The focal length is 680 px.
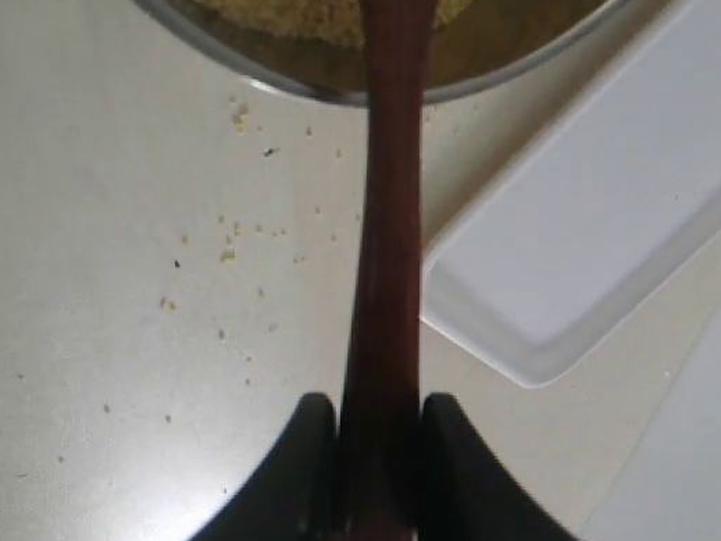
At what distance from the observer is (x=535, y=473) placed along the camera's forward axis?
52.6cm

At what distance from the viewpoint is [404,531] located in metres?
0.107

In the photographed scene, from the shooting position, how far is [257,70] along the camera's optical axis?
10.1cm

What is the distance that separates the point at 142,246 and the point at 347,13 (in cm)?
10.3

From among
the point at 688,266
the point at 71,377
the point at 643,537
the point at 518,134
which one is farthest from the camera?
the point at 643,537

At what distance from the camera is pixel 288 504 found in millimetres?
82

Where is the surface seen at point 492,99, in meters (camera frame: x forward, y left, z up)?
(0.226, -0.044, 0.057)

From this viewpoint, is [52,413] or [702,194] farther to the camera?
[702,194]

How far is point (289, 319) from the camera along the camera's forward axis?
246 millimetres

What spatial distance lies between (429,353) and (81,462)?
152mm

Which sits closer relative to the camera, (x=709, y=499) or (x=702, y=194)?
(x=702, y=194)

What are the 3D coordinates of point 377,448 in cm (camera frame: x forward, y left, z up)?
(10.5, -0.3, -2.7)

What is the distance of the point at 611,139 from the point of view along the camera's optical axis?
278 millimetres

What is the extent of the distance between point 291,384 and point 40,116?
149 mm

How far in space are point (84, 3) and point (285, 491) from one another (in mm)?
111

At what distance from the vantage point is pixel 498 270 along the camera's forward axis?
0.298 metres

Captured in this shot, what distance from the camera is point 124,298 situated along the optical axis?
0.199 m

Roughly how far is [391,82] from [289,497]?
0.202ft

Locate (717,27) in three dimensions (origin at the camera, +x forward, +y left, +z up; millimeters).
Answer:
(264, -139, 95)

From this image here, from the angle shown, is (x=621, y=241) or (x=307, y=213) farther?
(x=621, y=241)

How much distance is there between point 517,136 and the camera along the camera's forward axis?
24.5cm

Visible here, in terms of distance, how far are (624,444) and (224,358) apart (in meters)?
0.484

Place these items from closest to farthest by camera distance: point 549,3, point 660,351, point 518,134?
point 549,3 < point 518,134 < point 660,351
